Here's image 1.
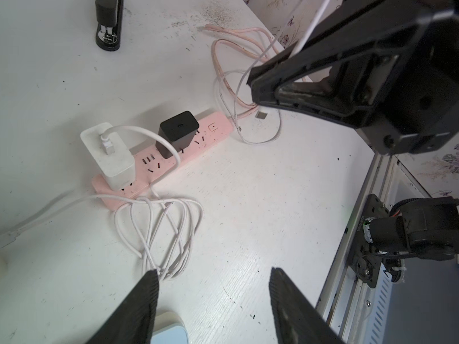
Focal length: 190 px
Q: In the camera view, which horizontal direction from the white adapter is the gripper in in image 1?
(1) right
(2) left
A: (1) right
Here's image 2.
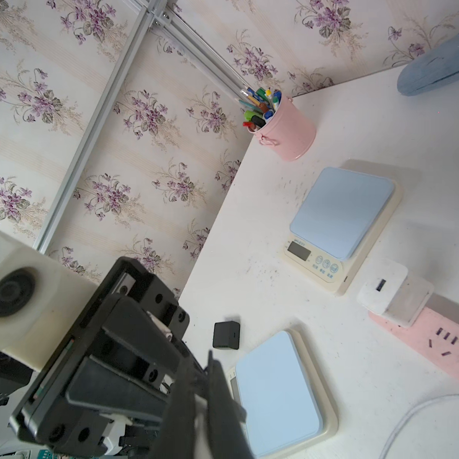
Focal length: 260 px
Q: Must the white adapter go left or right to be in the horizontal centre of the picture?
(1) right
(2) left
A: (2) left
